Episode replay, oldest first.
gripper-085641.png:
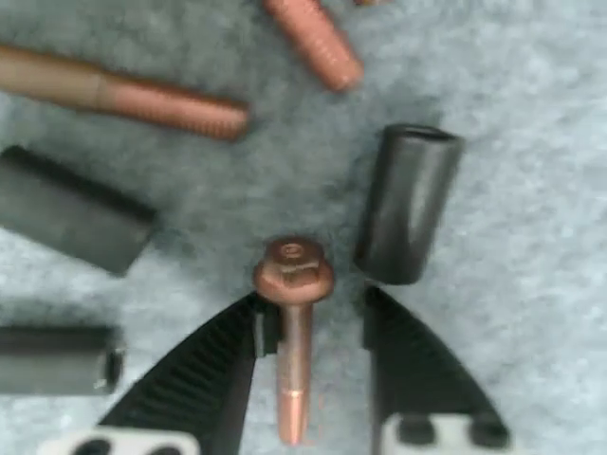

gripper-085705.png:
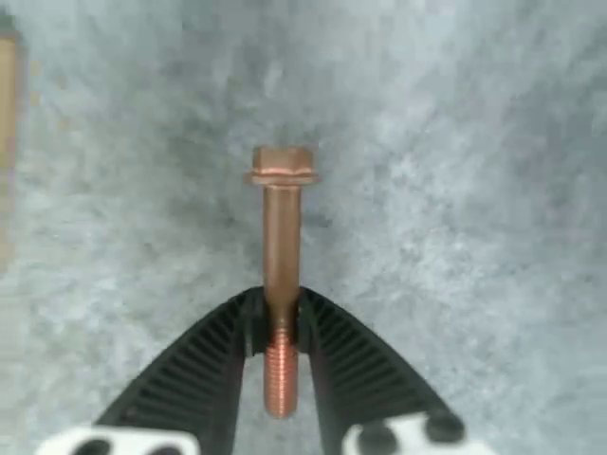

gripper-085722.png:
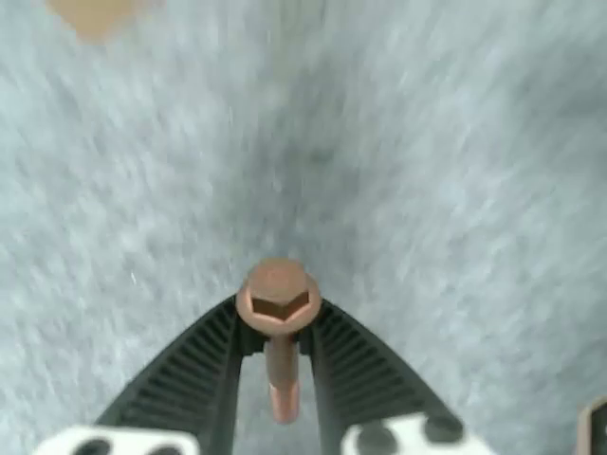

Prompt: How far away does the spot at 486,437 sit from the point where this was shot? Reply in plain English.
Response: It's 0.200 m away.

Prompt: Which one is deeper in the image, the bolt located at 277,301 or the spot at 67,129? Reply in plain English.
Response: The spot at 67,129, by depth.

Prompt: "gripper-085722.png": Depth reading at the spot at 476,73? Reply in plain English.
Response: 0.208 m from the camera.

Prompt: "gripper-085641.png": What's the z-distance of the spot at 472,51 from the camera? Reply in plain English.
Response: It's 0.093 m away.

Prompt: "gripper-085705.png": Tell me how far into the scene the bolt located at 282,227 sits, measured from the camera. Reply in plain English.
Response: Close to 0.117 m.

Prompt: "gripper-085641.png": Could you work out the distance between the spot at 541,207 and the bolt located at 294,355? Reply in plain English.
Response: roughly 0.075 m

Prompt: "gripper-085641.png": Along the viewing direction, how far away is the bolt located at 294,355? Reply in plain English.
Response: Around 0.115 m.

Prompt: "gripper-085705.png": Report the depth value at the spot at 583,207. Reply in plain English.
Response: That's 0.142 m.

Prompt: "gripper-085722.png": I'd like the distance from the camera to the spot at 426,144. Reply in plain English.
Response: It's 0.207 m away.

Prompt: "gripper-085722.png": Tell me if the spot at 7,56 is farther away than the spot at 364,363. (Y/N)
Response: Y

